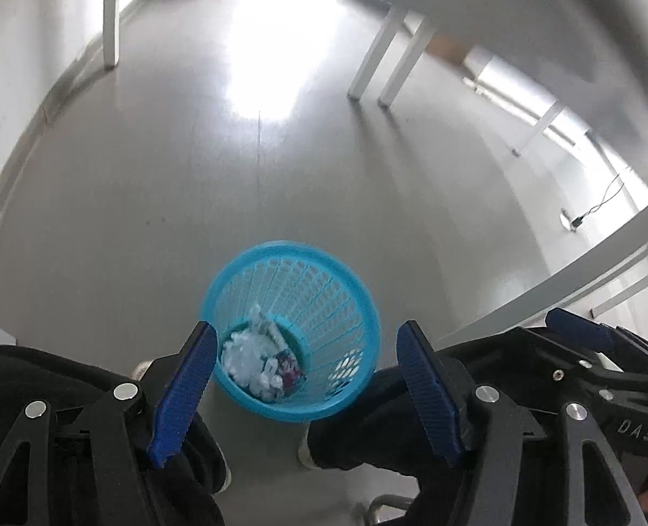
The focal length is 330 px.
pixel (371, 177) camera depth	1035 mm.
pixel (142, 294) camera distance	614 mm.
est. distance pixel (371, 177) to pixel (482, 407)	1015 mm.
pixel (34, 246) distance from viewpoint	546 mm.
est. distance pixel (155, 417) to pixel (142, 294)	638 mm.
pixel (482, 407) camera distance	74 mm.
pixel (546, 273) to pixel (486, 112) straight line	1177 mm.
